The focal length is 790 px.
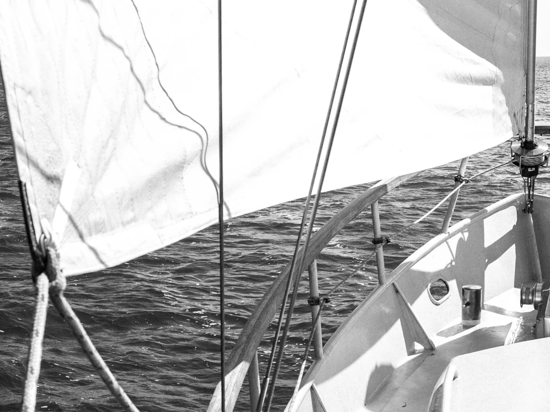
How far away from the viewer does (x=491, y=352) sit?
8.29 feet

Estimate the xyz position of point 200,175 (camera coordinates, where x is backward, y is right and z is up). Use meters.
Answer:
(-1.78, -0.16, 0.07)

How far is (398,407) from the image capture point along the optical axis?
3037mm

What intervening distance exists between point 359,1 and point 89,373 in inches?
224

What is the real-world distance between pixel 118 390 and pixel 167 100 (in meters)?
0.68

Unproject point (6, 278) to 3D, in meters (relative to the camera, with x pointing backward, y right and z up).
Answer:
(-10.47, -3.42, -0.92)

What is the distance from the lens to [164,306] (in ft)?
30.0

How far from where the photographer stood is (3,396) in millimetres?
7114

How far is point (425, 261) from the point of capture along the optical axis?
12.4 feet

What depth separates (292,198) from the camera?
2.31 metres

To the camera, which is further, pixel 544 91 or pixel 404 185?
pixel 544 91

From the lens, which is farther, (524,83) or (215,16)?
(524,83)

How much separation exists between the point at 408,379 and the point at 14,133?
2418 mm

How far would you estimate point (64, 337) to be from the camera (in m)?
8.42

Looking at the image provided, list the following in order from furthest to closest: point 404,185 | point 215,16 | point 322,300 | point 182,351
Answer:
point 404,185
point 182,351
point 322,300
point 215,16

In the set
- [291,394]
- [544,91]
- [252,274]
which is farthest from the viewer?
[544,91]

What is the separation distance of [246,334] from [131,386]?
520cm

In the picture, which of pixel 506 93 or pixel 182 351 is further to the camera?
pixel 182 351

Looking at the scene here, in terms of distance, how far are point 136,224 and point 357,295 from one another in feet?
24.5

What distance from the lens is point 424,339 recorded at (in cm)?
353

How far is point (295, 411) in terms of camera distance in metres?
2.44

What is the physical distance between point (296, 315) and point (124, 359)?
1.72 metres

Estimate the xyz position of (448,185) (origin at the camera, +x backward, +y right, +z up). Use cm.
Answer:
(-1657, 366, 43)
